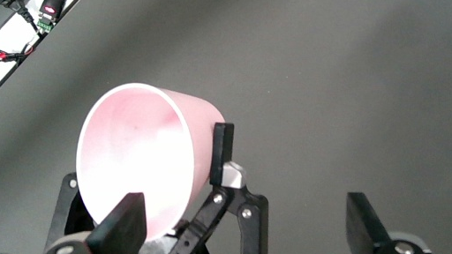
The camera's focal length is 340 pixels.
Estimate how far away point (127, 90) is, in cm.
18.4
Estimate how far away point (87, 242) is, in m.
0.114
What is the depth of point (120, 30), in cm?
63.7
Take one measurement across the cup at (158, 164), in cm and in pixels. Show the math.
True span ≈ 7.7 cm
Edges: (78, 143), (207, 178)
Span in the image = √((207 − 78)² + (178 − 143)²) = 134 px
